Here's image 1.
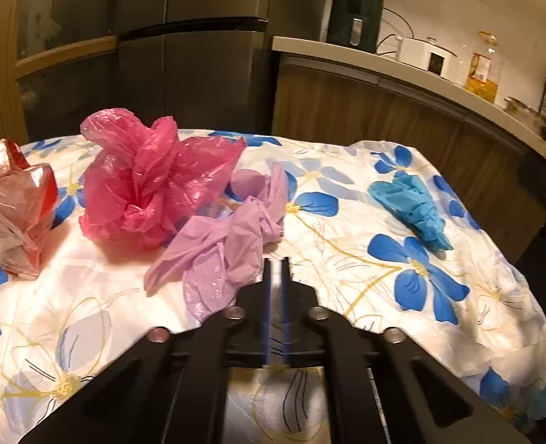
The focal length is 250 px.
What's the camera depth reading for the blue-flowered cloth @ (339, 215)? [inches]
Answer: about 8.0 inches
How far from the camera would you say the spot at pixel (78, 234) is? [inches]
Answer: about 5.6 inches
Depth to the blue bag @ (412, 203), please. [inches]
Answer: about 8.4 inches
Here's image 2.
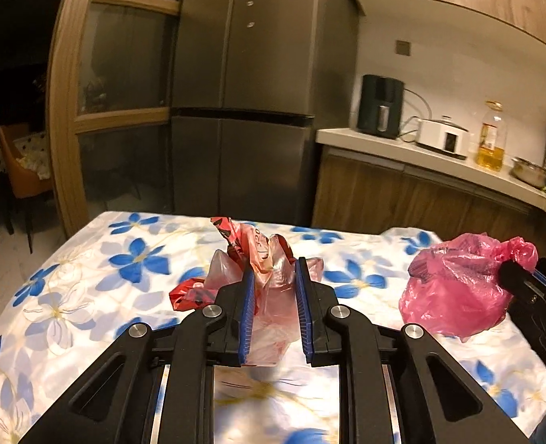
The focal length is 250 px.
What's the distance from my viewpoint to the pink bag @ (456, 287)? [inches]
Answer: about 4.6 inches
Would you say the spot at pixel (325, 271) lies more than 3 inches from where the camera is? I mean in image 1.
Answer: yes
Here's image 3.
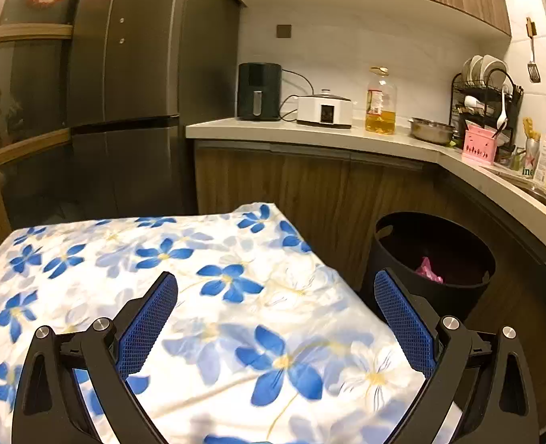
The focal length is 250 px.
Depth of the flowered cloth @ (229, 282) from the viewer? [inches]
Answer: about 13.4 inches
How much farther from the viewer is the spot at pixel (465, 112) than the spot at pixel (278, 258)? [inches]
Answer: about 19.8 inches
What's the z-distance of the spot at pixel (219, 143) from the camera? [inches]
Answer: about 35.3 inches
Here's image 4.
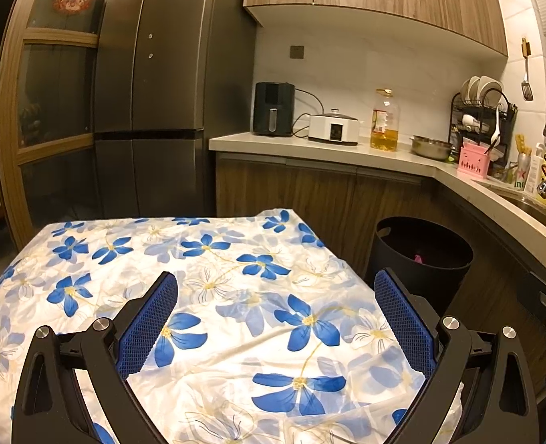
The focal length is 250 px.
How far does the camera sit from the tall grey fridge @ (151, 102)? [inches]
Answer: about 34.1 inches
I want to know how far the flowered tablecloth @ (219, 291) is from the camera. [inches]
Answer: about 14.4 inches
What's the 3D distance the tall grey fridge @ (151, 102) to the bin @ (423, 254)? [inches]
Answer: about 44.5 inches
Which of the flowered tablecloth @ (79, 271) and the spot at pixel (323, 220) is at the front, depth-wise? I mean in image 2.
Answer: the flowered tablecloth @ (79, 271)
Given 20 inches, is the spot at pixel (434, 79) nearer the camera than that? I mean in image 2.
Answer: no
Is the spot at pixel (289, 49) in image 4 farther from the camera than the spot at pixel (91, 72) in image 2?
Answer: yes
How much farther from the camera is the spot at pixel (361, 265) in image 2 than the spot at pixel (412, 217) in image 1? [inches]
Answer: 6.3 inches
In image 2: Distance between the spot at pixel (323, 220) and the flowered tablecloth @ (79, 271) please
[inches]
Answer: about 34.8 inches
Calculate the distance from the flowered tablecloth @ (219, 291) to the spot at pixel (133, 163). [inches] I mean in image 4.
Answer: about 37.2 inches
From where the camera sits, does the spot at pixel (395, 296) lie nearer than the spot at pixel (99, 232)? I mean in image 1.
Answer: no
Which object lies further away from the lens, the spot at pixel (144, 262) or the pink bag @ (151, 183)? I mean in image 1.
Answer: the spot at pixel (144, 262)
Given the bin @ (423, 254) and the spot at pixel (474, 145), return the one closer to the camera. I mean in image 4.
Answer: the bin @ (423, 254)
